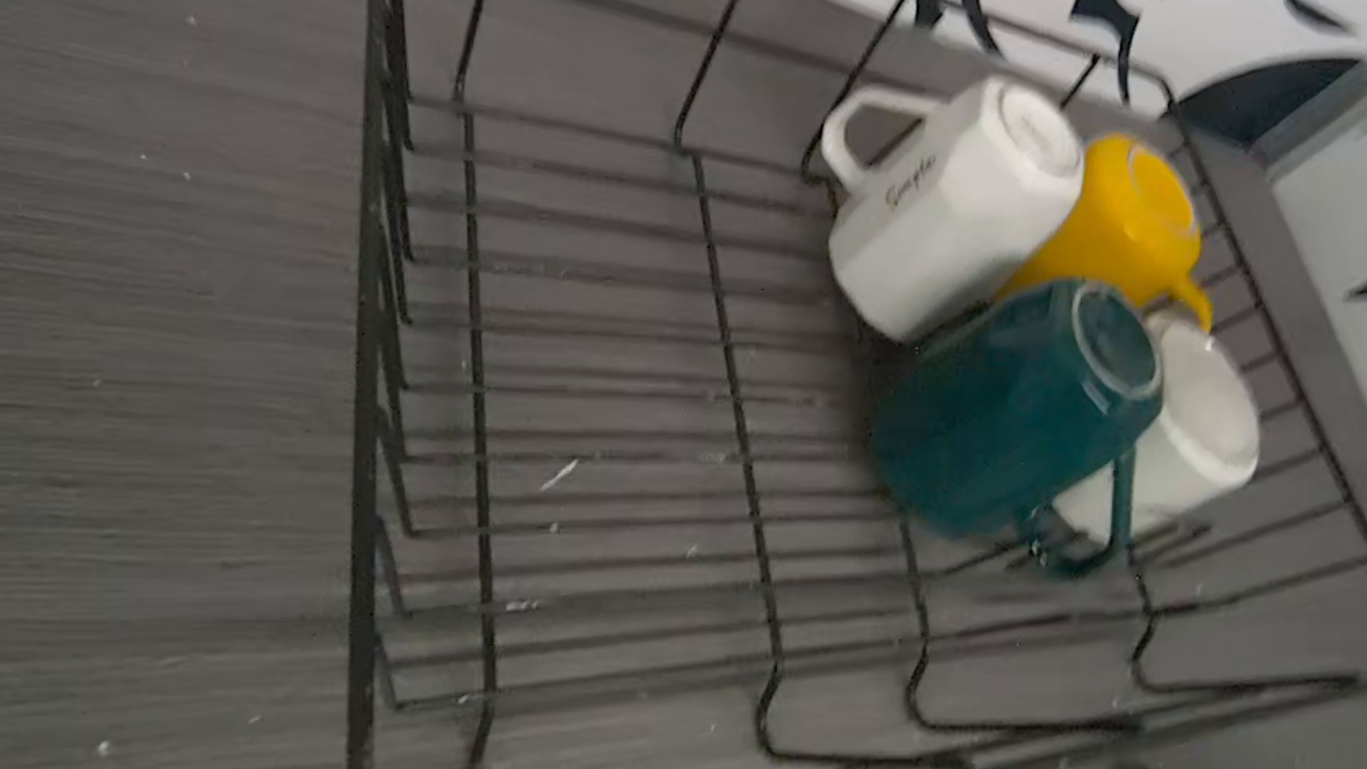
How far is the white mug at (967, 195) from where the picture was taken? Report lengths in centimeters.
40 cm
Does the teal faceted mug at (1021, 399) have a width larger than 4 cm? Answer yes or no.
Yes
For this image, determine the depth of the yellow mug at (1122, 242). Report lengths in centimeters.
45 cm
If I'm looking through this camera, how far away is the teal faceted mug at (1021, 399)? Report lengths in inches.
14 in
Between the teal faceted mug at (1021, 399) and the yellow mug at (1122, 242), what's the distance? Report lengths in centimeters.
13 cm
